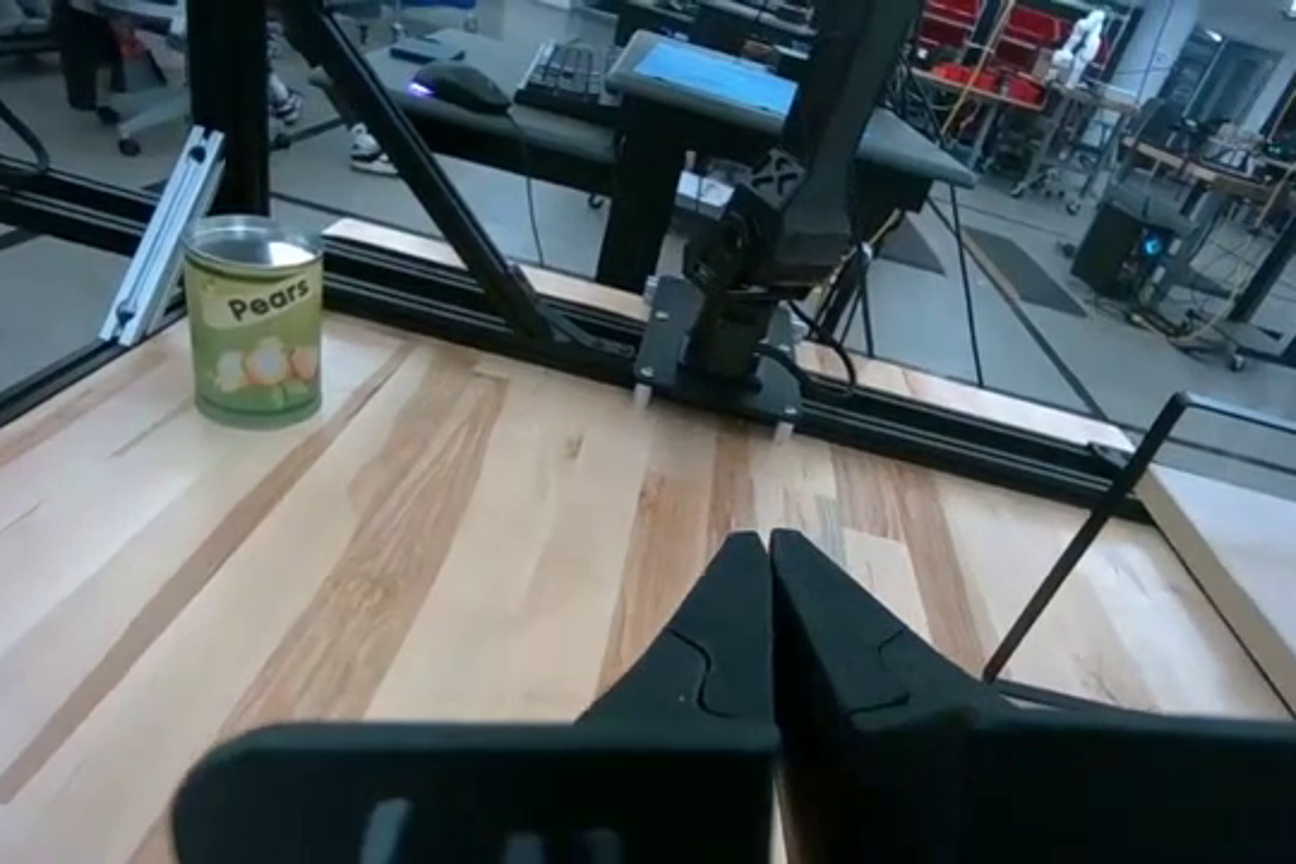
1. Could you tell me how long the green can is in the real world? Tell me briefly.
The span of the green can along its longest direction is 11.6 cm.
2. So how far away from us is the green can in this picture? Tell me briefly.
The green can lies at roughly 40.3 cm from the camera.
